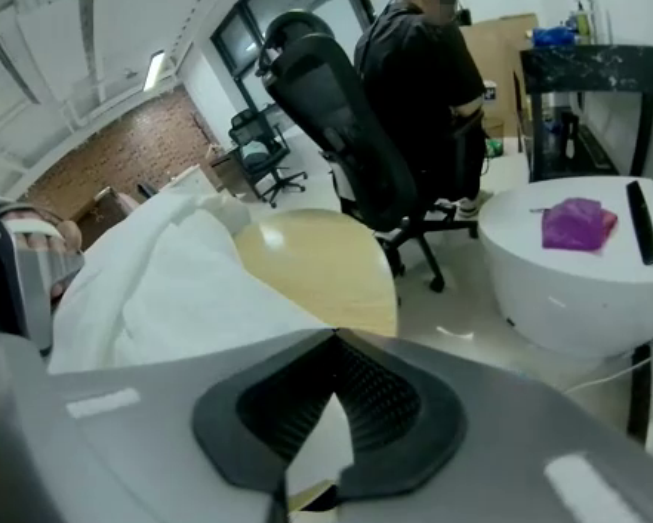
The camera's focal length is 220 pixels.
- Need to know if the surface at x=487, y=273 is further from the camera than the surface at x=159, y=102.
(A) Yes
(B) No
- B
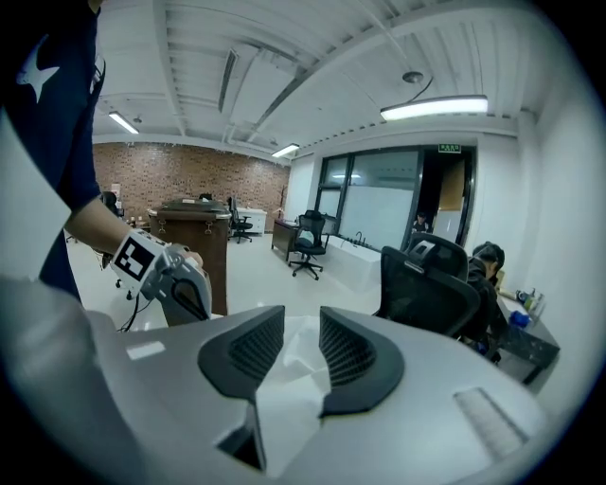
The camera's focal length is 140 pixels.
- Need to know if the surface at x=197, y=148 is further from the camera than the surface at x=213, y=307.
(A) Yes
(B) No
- A
